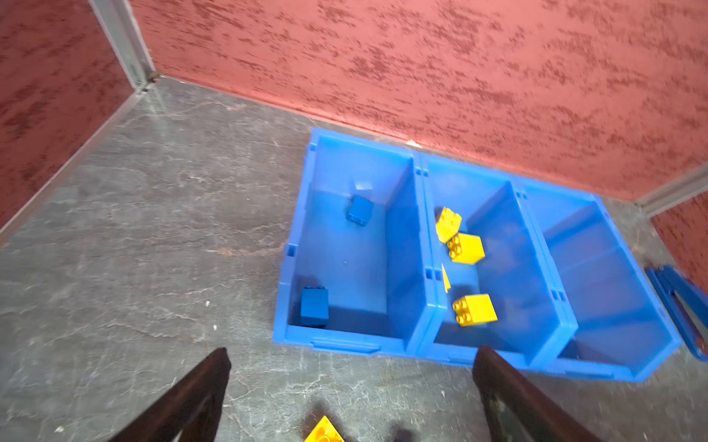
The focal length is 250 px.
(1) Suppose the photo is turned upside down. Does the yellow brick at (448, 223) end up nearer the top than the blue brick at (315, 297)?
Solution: no
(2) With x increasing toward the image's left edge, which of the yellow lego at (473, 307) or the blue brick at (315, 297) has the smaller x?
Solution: the yellow lego
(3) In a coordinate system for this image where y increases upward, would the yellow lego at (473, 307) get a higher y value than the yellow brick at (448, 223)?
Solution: no
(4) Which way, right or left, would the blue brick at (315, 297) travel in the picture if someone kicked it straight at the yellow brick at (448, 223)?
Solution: right
